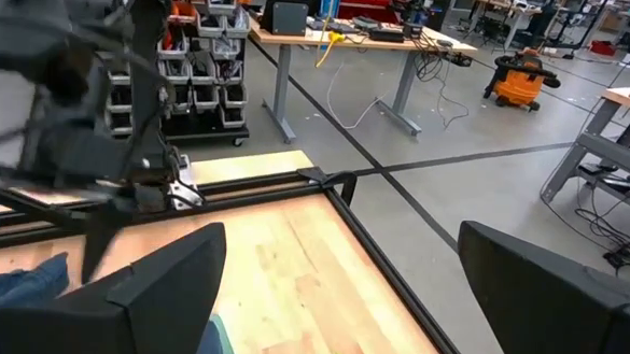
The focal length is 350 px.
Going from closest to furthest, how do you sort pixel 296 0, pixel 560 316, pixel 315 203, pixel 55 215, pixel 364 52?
pixel 560 316, pixel 55 215, pixel 315 203, pixel 296 0, pixel 364 52

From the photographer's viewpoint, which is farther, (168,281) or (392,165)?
(392,165)

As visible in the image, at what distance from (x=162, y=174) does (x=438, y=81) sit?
4263mm

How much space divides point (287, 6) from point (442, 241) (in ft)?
5.494

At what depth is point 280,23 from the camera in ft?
7.060

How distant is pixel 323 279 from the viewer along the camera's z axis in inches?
24.38

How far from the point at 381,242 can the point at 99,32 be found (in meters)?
1.771

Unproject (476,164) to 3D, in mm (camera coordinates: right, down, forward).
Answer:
(1285, -102, 2791)

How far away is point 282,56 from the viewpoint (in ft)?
8.385

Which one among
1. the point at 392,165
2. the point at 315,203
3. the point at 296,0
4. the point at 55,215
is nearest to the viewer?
the point at 55,215

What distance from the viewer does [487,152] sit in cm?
297.2

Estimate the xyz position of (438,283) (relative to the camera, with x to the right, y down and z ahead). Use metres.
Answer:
(0.615, 0.530, 1.738)

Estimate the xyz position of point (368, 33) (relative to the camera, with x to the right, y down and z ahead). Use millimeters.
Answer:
(385, -1026, 2495)

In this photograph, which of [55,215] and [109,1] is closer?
[109,1]

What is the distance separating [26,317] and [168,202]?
0.692 meters

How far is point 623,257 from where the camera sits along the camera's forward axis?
2.065m

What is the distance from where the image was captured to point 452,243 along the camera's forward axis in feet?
6.517

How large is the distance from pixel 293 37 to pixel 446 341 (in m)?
2.059

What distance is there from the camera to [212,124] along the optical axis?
235.4cm

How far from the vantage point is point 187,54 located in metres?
2.038

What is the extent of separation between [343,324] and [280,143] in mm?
2105

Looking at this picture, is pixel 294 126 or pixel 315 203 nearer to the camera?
pixel 315 203

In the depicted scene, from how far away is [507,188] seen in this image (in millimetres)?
2560
